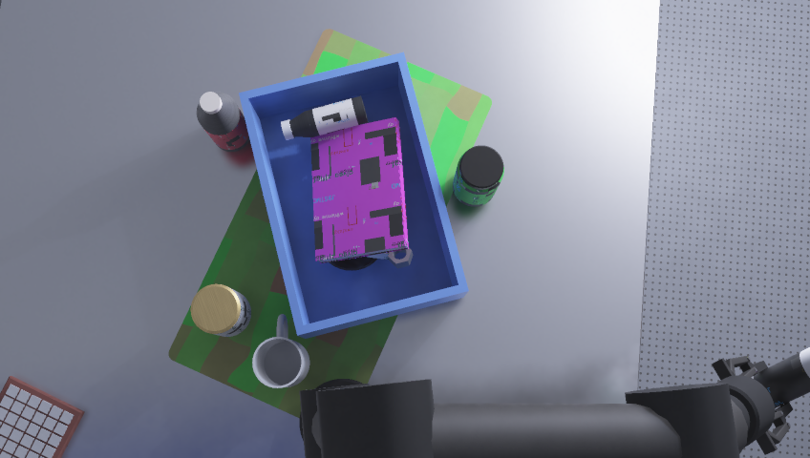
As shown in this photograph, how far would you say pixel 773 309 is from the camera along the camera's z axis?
2.351m

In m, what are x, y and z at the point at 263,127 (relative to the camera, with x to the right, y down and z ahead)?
(-0.233, -0.167, 1.532)

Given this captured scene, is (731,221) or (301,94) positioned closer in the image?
(301,94)

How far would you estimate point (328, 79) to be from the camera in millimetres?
1428

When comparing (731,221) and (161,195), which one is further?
(731,221)

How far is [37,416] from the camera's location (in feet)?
4.740

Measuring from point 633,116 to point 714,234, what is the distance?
95.4 cm

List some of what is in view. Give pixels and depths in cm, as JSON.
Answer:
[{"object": "bottle", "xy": [326, 119], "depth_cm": 143.0}, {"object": "can", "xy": [221, 310], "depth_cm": 137.8}]

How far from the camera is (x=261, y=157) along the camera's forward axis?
1404 mm

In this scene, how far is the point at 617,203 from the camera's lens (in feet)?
4.988

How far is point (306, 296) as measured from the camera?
4.886ft

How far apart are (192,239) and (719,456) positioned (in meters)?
0.923

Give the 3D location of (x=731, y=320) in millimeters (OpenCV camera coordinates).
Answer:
(821, 230, 2347)

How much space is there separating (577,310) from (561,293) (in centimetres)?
3.7

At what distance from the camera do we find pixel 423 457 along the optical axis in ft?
2.510

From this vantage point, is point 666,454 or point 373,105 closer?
point 666,454

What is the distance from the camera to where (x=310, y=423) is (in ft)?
4.248

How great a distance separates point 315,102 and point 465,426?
2.764 ft
